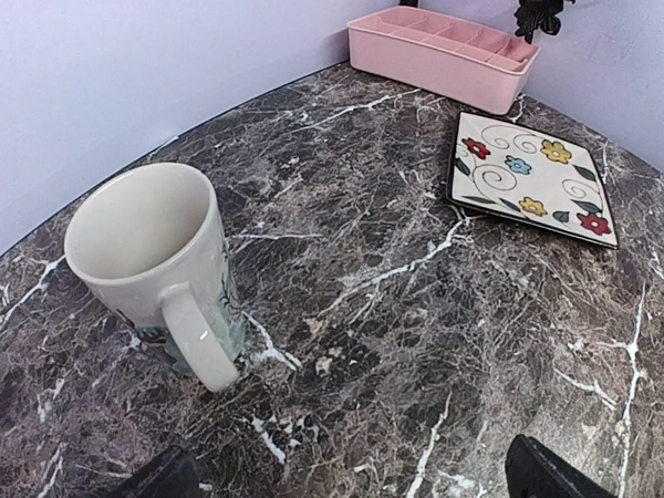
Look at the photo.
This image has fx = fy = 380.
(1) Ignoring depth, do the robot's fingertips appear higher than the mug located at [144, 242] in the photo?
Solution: No.
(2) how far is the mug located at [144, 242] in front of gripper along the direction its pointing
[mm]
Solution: 158
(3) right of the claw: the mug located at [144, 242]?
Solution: No.
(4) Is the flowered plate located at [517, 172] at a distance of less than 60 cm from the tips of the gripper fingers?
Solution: Yes.
